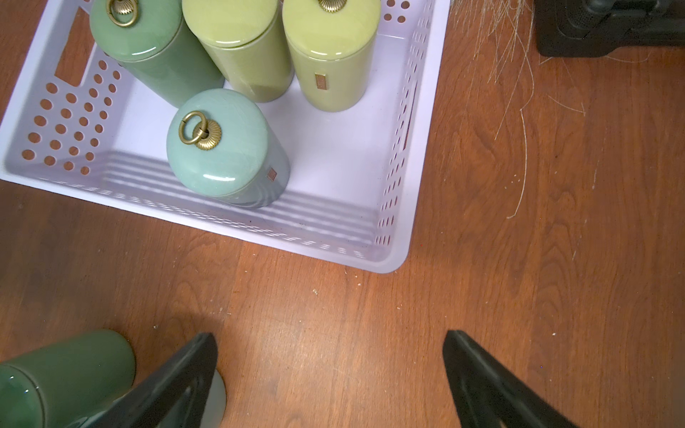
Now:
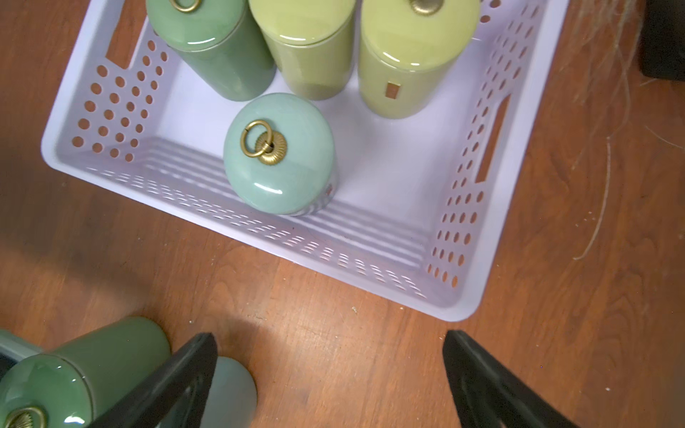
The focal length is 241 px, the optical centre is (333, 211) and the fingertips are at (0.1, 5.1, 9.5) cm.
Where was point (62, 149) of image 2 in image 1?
[12, 162]
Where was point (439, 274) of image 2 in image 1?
[381, 240]
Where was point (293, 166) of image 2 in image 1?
[229, 149]
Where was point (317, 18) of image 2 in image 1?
[243, 22]
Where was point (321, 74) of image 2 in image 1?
[260, 75]
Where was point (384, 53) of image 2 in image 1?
[309, 50]
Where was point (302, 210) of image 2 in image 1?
[250, 196]
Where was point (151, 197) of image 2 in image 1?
[109, 198]
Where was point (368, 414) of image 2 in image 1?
[337, 394]
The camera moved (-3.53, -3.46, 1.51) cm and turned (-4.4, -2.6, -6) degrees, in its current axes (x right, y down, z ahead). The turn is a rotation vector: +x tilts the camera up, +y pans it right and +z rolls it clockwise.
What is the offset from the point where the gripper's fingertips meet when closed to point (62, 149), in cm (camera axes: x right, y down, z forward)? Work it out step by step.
Same point in image 1: (12, 162)
Lens distortion: small
Corrected for the turn = (12, 162) rotated by (4.4, 2.6, 6) degrees = (41, 114)
Disparity in y = 114 − 149 = -35 px
Pixels from centre = 114 − 211 = -97 px
Depth = (focal length × move down − pixels from centre × move ahead) / disparity = (241 × (-3.46) − (-97) × 1.51) / (-35) = (-833.86 − (-146.47)) / (-35) = -687.39 / (-35) = 19.6 cm
Right of the camera ≈ -22.1 cm
Down from the camera ≈ -4.7 cm
Offset = (right, down, depth) − fingertips = (-22.1, -4.7, 19.6) − (0.1, 5.1, 9.5) = (-22.2, -9.8, 10.1) cm
Between the fingers? no
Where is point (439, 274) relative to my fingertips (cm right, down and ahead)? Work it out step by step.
Same point in image 1: (381, 240)
Lens distortion: small
Corrected for the turn = (381, 240) rotated by (4.4, 2.6, 6) degrees = (390, 227)
Disparity in x = 390 − 439 = -49 px
Pixels from centre = 390 − 333 = 57 px
Depth = (focal length × move right − pixels from centre × move ahead) / disparity = (241 × (-3.53) − 57 × 1.51) / (-49) = (-850.73 − 86.07) / (-49) = -936.8 / (-49) = 19.1 cm
Right of the camera ≈ 8.4 cm
Down from the camera ≈ 4.7 cm
Offset = (right, down, depth) − fingertips = (8.4, 4.7, 19.1) − (0.1, 5.1, 9.5) = (8.3, -0.4, 9.6) cm
Between the fingers? no
